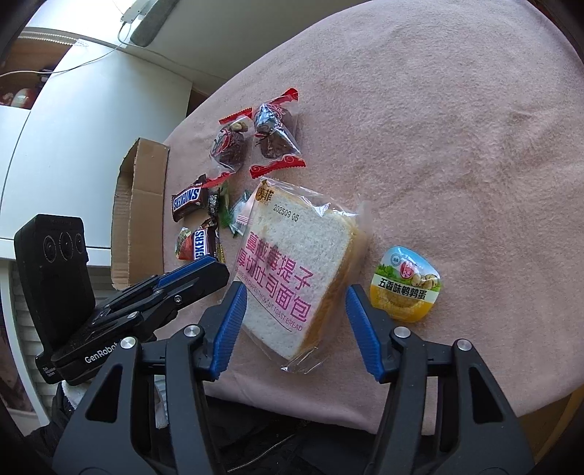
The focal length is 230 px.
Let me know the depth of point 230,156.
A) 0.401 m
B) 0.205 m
B)
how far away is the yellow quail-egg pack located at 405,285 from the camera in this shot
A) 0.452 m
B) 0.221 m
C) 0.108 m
C)
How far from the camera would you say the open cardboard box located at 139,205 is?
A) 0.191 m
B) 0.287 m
B)
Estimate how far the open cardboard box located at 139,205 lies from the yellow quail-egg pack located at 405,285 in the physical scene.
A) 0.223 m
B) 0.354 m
B)
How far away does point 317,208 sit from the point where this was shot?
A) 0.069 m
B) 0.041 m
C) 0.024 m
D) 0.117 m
D)
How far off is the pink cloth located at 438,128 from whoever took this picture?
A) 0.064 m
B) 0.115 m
B)
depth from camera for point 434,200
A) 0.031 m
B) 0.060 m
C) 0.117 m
C)
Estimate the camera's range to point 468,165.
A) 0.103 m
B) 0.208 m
A)
